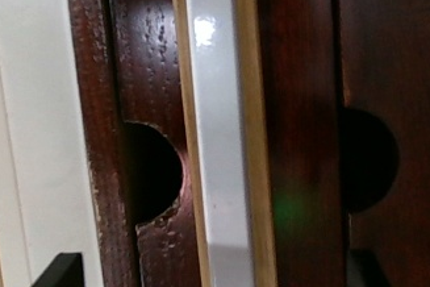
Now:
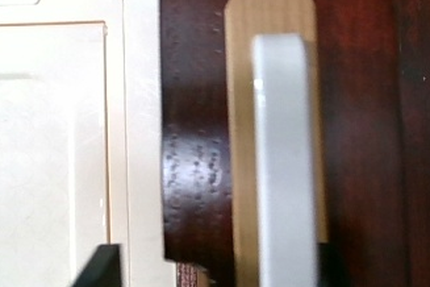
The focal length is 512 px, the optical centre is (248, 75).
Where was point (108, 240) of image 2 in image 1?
out of view
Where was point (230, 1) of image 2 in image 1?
moved
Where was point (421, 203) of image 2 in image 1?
out of view
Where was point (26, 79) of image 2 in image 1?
out of view
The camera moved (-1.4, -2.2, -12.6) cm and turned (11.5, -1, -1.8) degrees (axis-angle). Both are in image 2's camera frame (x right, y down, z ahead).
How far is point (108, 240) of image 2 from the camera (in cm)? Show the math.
In image 1: out of view, so can't triangulate
Estimated depth ≈ 31.1 cm
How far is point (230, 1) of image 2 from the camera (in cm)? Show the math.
In image 1: it moved, so can't triangulate
Estimated depth ≈ 16.1 cm
